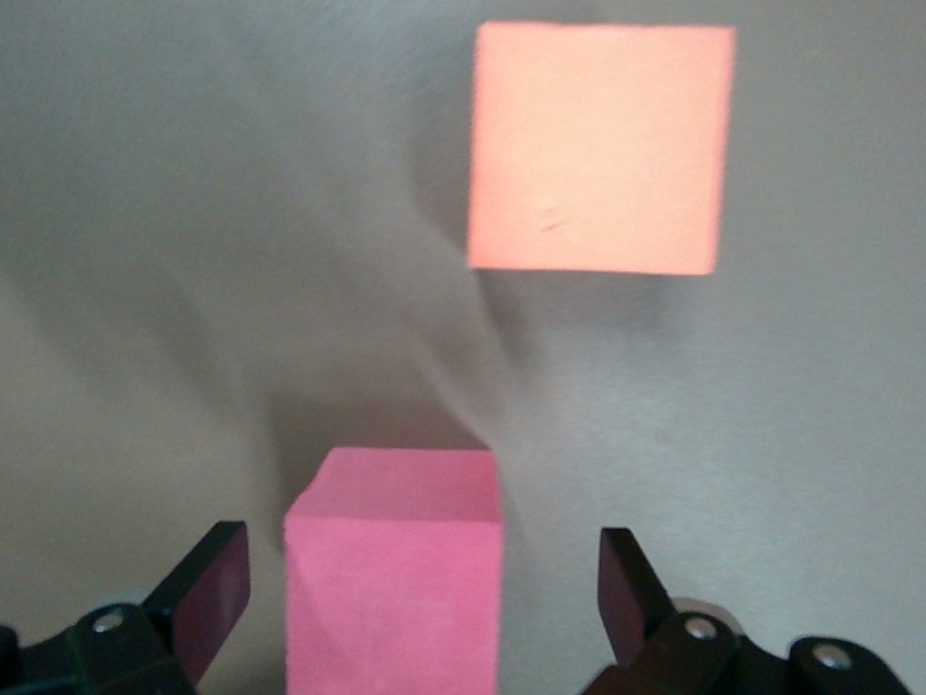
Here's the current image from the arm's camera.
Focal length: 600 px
### How far must the end effector travel sideways and vertically to aim directly at the orange block at (603, 117)? Roughly is fine.
It needs 0.04 m right and 0.12 m up.

### What is the fingertip distance to the deep pink block at (393, 532)? Roughly is fine.
0.02 m in a straight line.

### In this picture, how far from the camera is the orange block at (603, 117)? Roughly is fine.
Estimated at 0.14 m.

